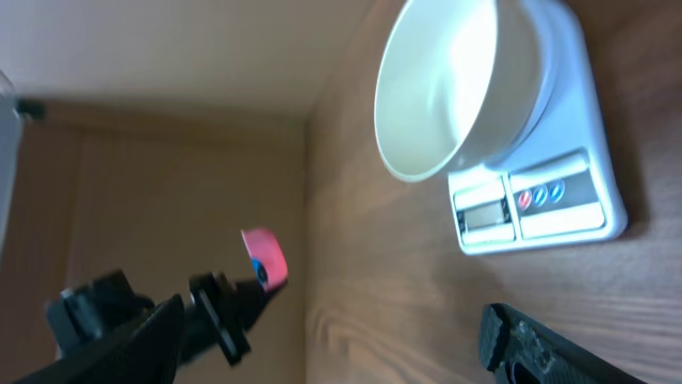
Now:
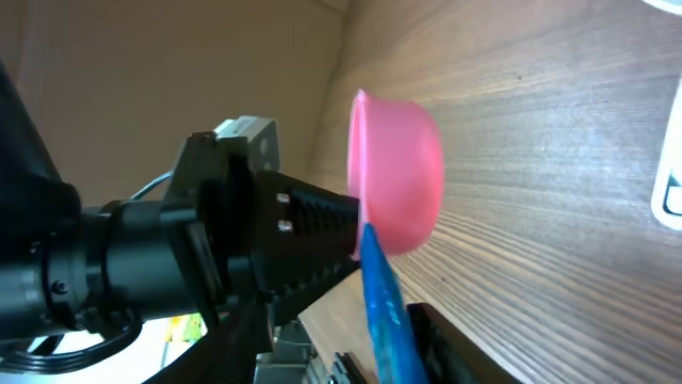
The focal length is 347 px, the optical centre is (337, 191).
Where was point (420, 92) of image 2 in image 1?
[359, 202]
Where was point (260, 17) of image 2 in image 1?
[241, 174]
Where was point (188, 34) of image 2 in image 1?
[190, 201]
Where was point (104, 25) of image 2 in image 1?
[128, 212]
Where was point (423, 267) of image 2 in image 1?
[391, 324]
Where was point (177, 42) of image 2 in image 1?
[183, 209]
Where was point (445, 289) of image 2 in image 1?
[405, 334]
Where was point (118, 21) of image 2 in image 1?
[138, 207]
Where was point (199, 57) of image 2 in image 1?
[201, 215]
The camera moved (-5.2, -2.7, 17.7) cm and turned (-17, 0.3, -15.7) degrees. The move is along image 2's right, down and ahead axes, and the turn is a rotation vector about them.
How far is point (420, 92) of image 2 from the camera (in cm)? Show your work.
Match in image 1: (359, 202)
Lens distortion: small
Corrected for the turn = (359, 202) rotated by (17, -0.3, 15.7) degrees = (368, 104)
Shift in x = 368 - 420 = -52 px
Pixels from centre = 368 - 337 = 31 px
Depth = (focal length * move right - pixels from centre * move ahead) / shift = (347 * (-5.2) - 31 * 17.7) / (-52) = (-1804.4 - 548.7) / (-52) = -2353.1 / (-52) = 45.3 cm
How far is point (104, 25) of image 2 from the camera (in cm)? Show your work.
Match in image 1: (128, 212)
Lens distortion: small
Corrected for the turn = (128, 212) rotated by (17, -0.3, 15.7) degrees = (131, 47)
Shift in x = 131 - 104 = 27 px
Pixels from centre = 131 - 337 = -206 px
Depth = (focal length * move right - pixels from centre * move ahead) / shift = (347 * (-5.2) - (-206) * 17.7) / 27 = (-1804.4 - (-3646.2)) / 27 = 1841.8 / 27 = 68.2 cm
